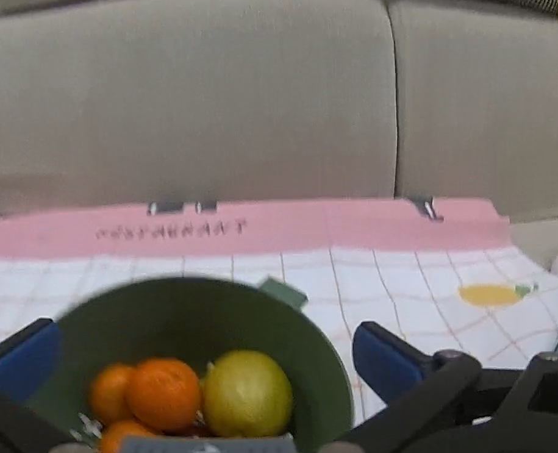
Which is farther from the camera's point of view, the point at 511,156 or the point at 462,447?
the point at 511,156

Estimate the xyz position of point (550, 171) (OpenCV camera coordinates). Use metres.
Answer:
(0.397, -0.074, 0.575)

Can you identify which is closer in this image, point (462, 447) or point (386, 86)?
point (462, 447)

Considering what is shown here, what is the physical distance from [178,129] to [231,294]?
0.299 m

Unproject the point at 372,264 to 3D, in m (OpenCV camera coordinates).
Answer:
(0.095, 0.039, 0.458)

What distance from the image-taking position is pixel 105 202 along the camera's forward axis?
557mm

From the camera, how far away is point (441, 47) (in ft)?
1.780

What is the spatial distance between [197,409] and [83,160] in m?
0.397

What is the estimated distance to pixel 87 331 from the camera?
0.282 metres

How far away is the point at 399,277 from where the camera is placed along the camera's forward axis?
1.467 ft

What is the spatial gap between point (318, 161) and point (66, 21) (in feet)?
1.258

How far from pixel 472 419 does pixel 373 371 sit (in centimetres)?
4.1

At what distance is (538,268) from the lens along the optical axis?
17.12 inches

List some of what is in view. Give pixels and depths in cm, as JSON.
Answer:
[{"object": "green bowl", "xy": [189, 317], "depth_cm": 31.9}, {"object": "beige sofa", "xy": [116, 92], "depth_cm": 52.9}, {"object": "yellow-green pear", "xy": [246, 394], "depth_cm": 26.1}, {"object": "checked cloth", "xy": [397, 287], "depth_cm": 43.6}]

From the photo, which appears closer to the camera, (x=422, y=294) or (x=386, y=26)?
(x=422, y=294)

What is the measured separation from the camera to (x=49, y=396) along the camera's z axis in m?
0.250

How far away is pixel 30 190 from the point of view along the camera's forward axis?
54.9cm

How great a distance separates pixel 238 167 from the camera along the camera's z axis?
55.7cm
